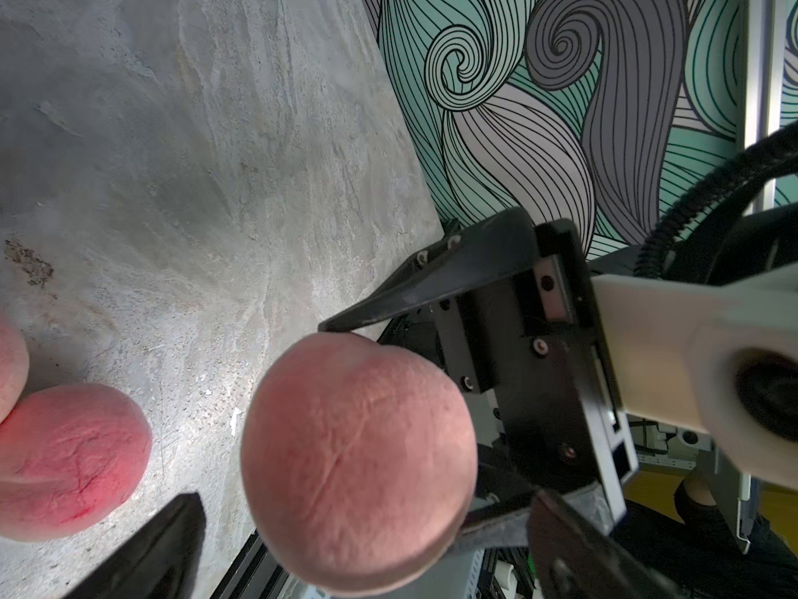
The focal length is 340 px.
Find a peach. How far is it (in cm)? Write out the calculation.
Position in the image: (360, 456)
Endpoints: (247, 413), (463, 517)
Span in pixels = √((463 - 247)² + (517 - 413)²) = 240 px
True span ≈ 6.8 cm
Depth = focal length × true span / span in pixels = 340 × 6.8 / 240 = 9.6 cm
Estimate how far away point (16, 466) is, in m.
0.160
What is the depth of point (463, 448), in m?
0.102
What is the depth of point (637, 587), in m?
0.061
